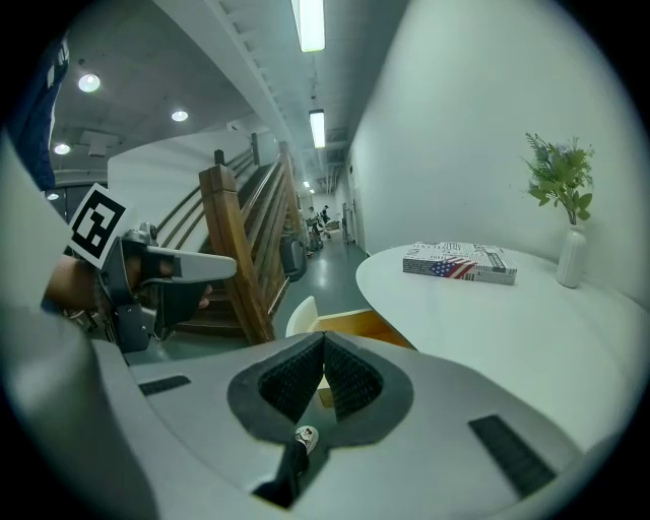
Question: At what distance from the camera does the drawer at (356, 327) appear?
Answer: about 1.5 ft

Question: Range to the spot at pixel (293, 188)?
Answer: about 8.2 ft

Question: What's the depth of the spot at pixel (335, 260) in this frame?
Answer: about 9.5 ft

